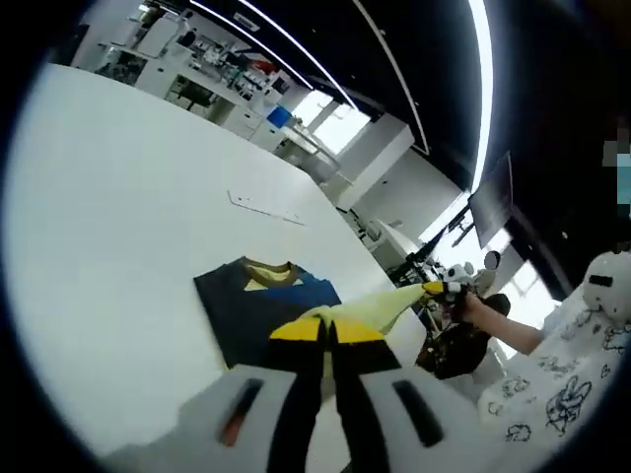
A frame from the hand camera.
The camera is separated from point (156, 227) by 0.247 meters.
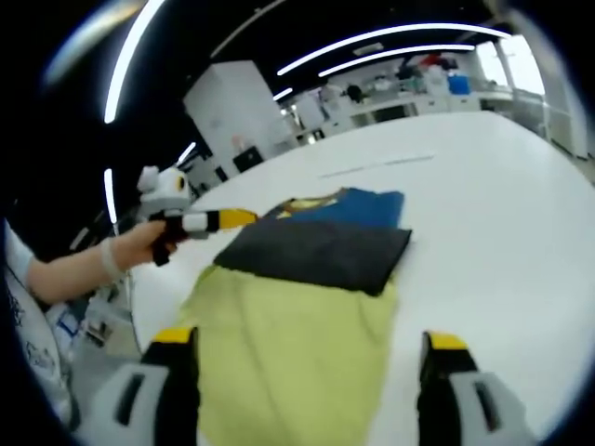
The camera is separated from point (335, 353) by 0.140 meters.
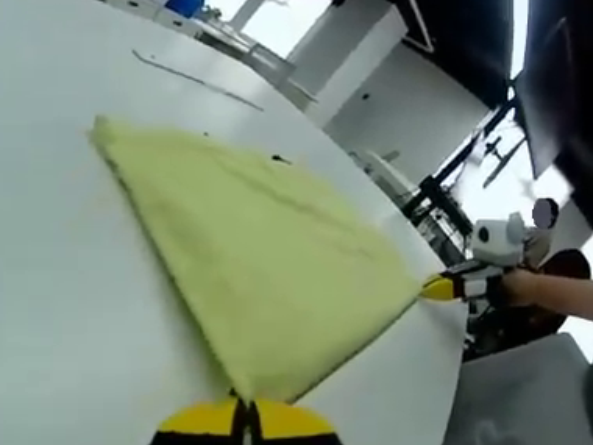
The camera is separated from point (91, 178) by 0.154 meters.
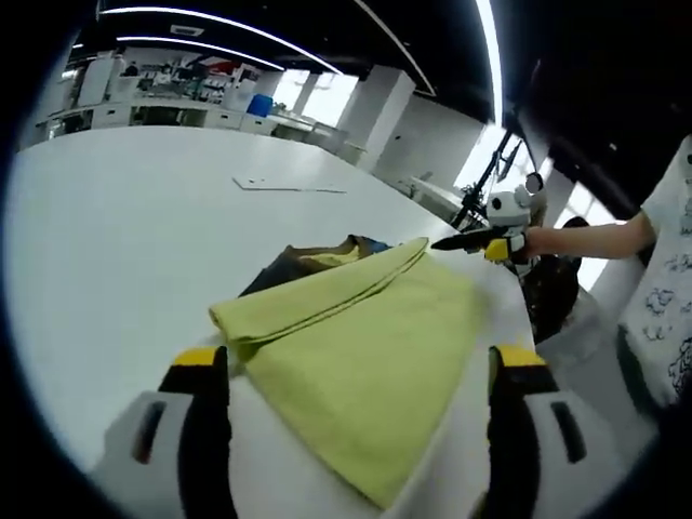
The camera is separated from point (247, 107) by 1.824 meters.
